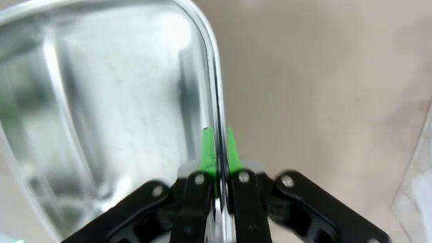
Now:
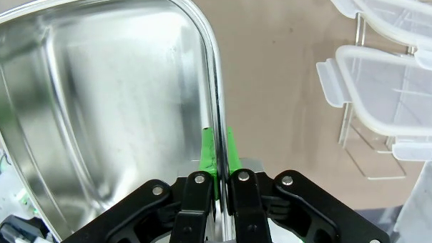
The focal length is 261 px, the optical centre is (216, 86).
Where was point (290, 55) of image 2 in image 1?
[350, 134]
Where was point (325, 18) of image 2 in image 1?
[405, 74]
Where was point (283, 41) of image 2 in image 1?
[344, 115]
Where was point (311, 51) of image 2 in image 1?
[380, 124]
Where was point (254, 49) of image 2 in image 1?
[299, 134]
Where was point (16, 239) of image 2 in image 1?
out of view
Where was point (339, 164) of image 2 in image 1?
[385, 229]
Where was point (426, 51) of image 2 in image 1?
out of view
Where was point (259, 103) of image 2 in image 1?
hidden
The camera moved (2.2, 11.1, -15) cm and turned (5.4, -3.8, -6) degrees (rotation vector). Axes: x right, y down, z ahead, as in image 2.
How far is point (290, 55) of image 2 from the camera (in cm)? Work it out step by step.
Match in image 1: (350, 134)
Lens distortion: too large to triangulate
Estimated depth: about 33.3 cm
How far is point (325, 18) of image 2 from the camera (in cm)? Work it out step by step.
Match in image 1: (405, 74)
Lens distortion: too large to triangulate
Estimated depth: about 31.3 cm
